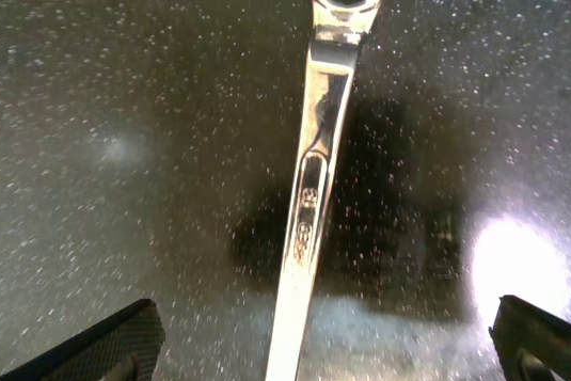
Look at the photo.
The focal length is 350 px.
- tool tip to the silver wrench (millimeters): 89
